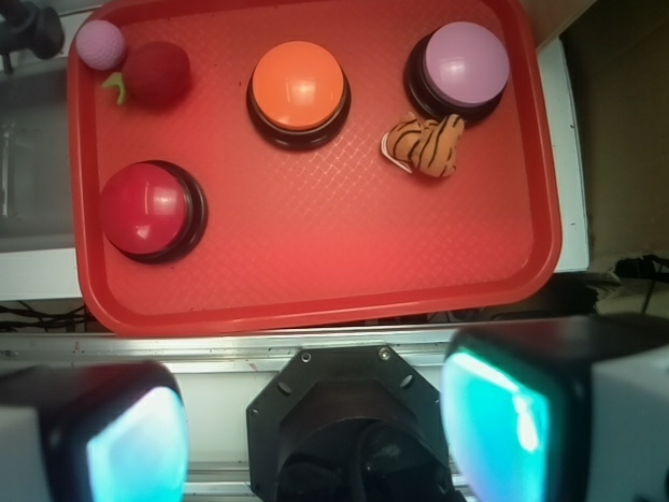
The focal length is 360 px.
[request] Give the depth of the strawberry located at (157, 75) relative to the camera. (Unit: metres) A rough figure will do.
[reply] Its depth is about 0.29 m.
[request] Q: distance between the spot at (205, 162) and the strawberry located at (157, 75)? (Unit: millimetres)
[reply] Looks like 82 mm.
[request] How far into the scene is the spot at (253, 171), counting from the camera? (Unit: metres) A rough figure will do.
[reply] Approximately 0.32 m.
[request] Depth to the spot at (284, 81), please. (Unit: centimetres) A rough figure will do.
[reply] 28 cm, roughly.
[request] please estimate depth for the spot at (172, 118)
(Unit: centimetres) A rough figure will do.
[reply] 31 cm from the camera.
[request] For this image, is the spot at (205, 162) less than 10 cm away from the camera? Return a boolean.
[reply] false
